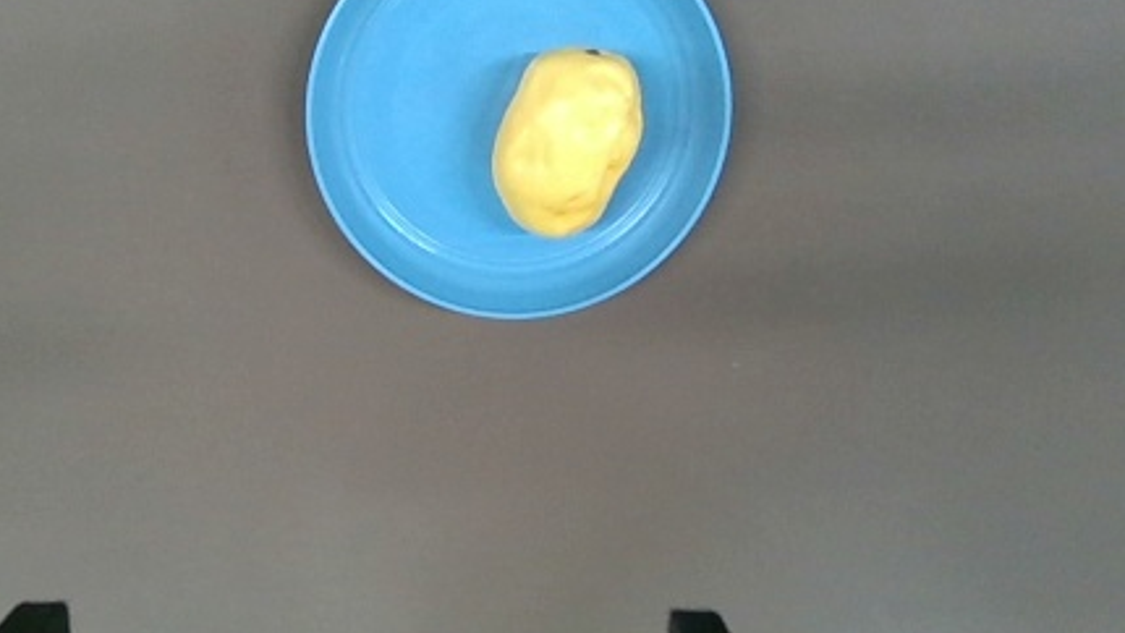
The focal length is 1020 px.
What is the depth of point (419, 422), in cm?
55.2
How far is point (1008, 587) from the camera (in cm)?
58.9
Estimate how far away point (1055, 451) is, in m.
0.56
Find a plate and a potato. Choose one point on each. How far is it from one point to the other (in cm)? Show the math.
Plate: pixel (401, 129), depth ≈ 48.9 cm
Potato: pixel (566, 142), depth ≈ 44.5 cm
Offset across the image ≈ 7.5 cm
Depth offset = 48.9 - 44.5 = 4.4 cm
Distance = sqrt(offset across the image^2 + depth offset^2) = sqrt(7.5^2 + 4.4^2) = 8.7 cm
